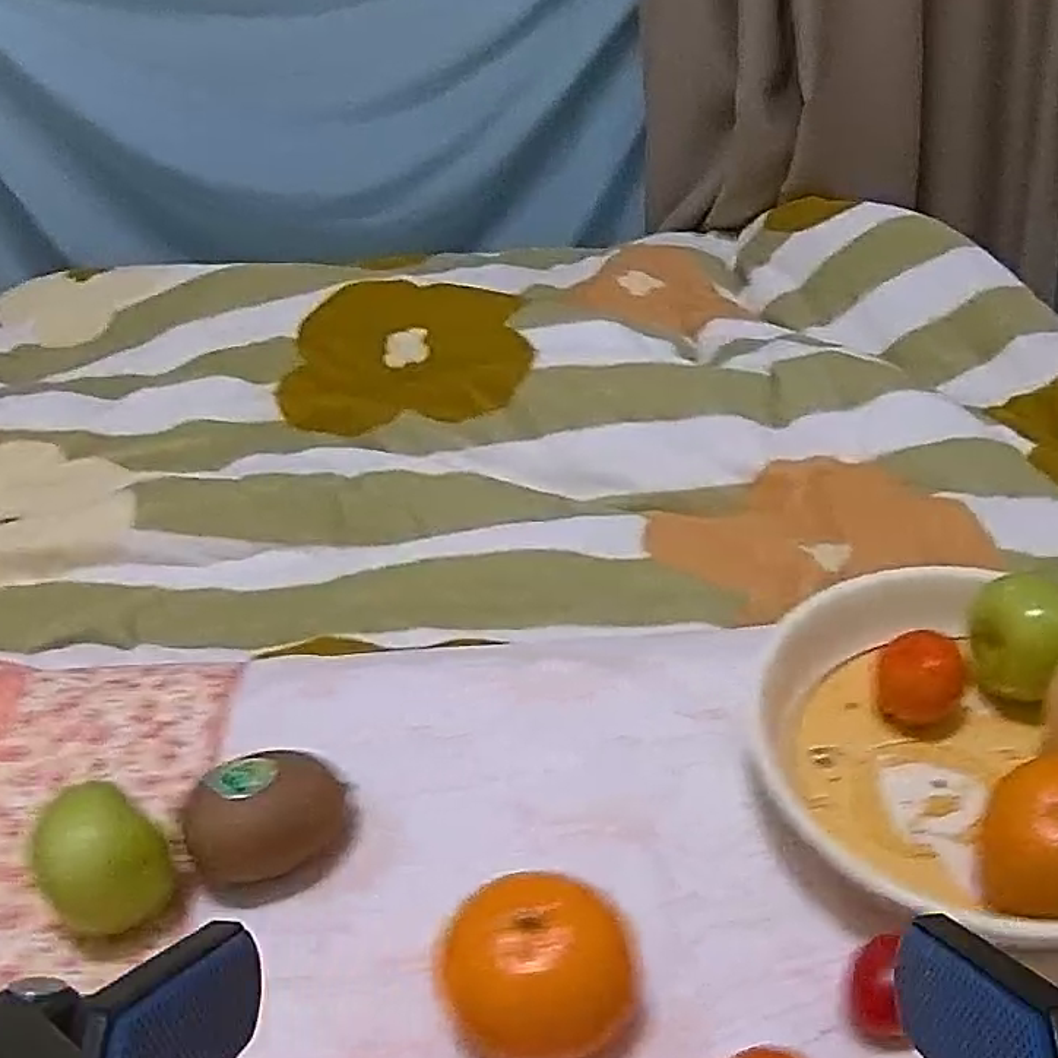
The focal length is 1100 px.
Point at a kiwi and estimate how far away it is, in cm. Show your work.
Pixel: (266, 816)
Opposite edges: (181, 839), (351, 801)
Apparent size = sqrt((351 - 181)^2 + (839 - 801)^2) = 174 px
Actual size: about 6.2 cm
Distance from the camera = focal length * actual size / apparent size = 1100 * 6.2 / 174 = 39.2 cm
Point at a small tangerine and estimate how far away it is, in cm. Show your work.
Pixel: (921, 678)
Opposite edges: (922, 630), (922, 737)
Apparent size = 737 - 630 = 107 px
Actual size: about 4.2 cm
Distance from the camera = focal length * actual size / apparent size = 1100 * 4.2 / 107 = 43.2 cm
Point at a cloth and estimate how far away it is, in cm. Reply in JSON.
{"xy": [537, 738], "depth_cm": 43.2}
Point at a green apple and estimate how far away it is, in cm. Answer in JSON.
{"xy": [104, 858], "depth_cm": 33.7}
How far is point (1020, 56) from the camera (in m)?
1.229
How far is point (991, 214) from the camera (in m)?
1.408
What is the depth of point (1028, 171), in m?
1.328
